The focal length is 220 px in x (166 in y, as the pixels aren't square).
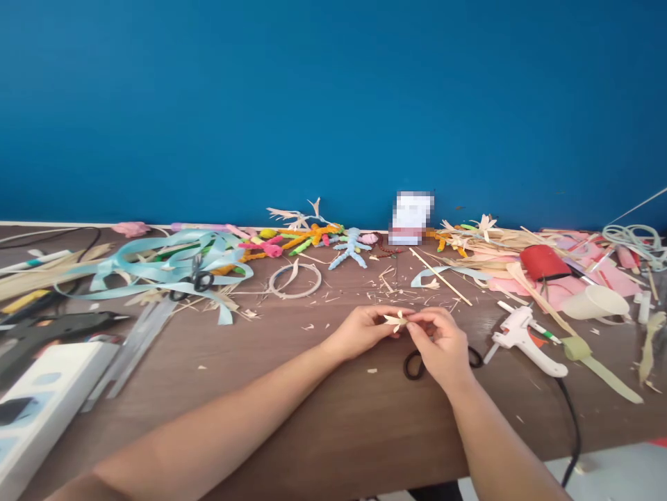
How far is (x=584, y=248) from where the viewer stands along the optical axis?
17.26 inches

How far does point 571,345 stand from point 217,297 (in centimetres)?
58.1

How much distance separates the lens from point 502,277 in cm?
40.0

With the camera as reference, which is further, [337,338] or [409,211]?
[409,211]

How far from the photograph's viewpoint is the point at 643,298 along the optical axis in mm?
344

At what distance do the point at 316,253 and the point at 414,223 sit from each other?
21.7cm

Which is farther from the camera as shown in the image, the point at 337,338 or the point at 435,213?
the point at 435,213

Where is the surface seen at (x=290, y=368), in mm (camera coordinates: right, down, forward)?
(-46, 180, 282)

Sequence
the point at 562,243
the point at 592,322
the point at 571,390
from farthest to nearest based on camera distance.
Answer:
the point at 562,243, the point at 592,322, the point at 571,390

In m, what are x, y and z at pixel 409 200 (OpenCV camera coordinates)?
(0.156, -0.139, 0.439)

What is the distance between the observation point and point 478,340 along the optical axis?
0.329 m

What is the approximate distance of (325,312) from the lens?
1.265ft

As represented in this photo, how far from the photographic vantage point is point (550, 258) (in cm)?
36.3

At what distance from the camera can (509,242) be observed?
441mm

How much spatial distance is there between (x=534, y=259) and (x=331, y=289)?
0.414 m

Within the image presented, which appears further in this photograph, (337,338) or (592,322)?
(592,322)

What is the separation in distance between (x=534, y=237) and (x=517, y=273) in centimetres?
14.8

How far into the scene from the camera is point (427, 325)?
301 millimetres

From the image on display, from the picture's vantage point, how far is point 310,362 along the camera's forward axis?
0.282 m

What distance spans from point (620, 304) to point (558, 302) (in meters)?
0.090

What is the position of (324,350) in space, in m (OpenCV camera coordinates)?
(-0.008, 0.163, 0.289)

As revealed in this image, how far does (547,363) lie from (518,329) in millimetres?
67

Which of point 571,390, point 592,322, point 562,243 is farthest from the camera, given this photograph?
point 562,243
